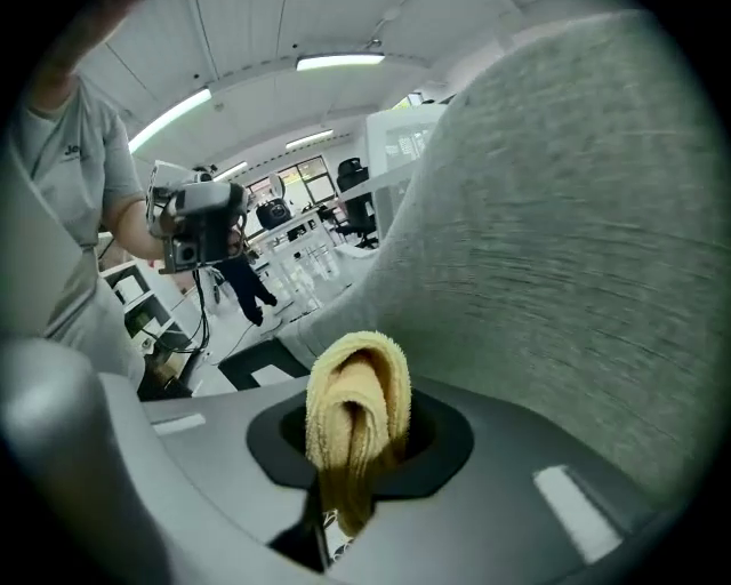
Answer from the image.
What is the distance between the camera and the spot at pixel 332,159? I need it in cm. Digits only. 493.8
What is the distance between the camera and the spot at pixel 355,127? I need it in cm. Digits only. 414.0
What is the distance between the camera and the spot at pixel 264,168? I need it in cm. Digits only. 413.4
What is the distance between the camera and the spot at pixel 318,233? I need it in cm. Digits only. 155.7
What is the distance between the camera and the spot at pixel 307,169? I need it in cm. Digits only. 481.7
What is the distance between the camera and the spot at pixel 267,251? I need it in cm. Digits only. 126.8
